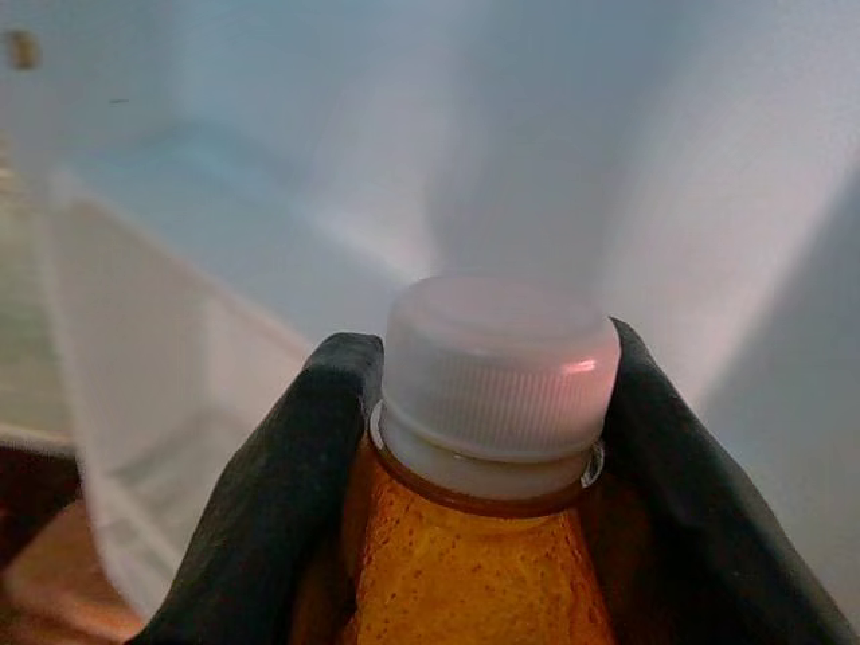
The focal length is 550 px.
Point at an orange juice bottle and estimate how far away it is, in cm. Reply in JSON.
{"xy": [500, 376], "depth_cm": 6.0}
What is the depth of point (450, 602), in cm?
6.3
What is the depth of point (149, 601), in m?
0.388
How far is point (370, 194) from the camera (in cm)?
21.3
